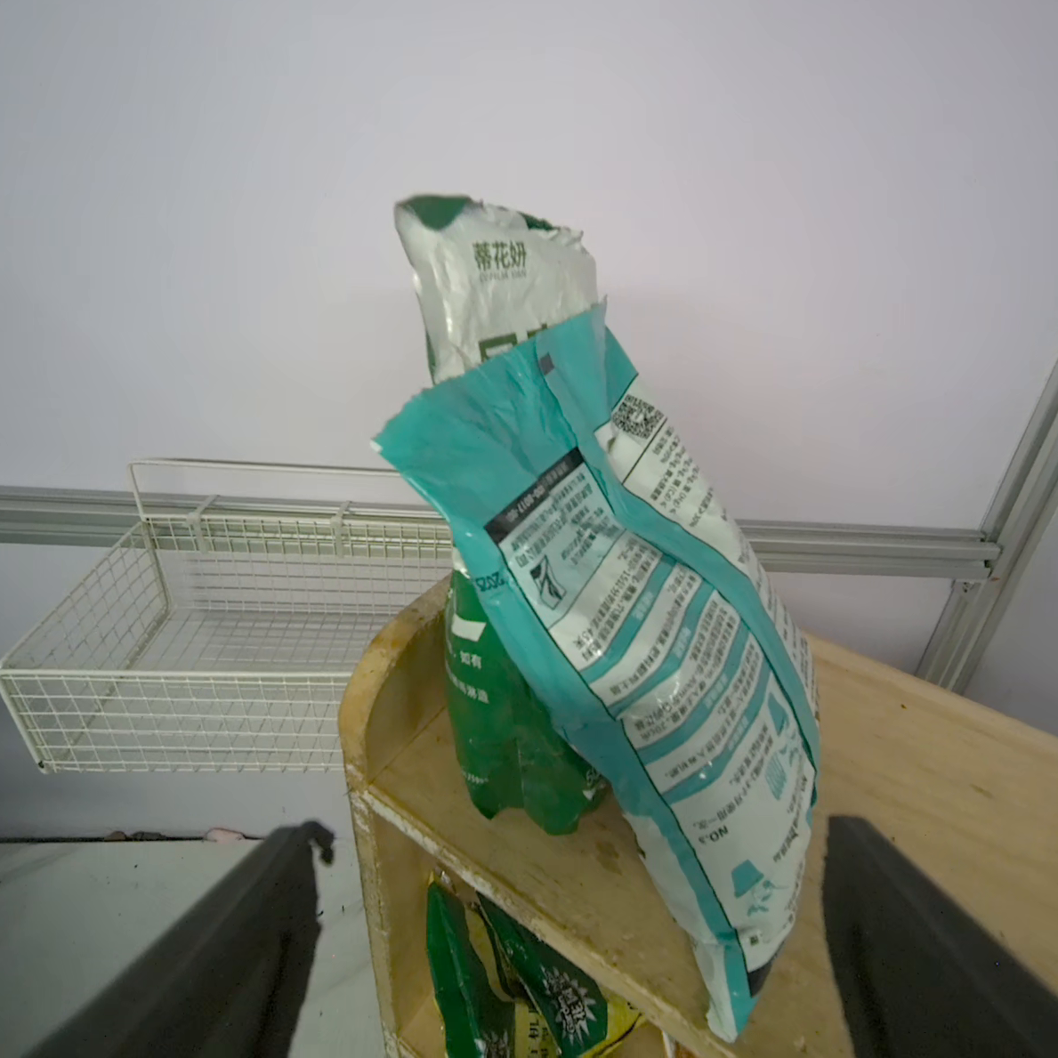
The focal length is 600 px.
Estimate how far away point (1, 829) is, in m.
0.64
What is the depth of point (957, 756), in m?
0.27
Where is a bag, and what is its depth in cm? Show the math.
Pixel: (659, 651)
Endpoints: (486, 362), (797, 902)
Apparent size = √((797 − 486)² + (902 − 362)²) = 623 px
Actual size ≈ 17.8 cm
Depth = focal length × actual size / apparent size = 600 × 17.8 / 623 = 17.1 cm
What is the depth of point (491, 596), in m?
0.15
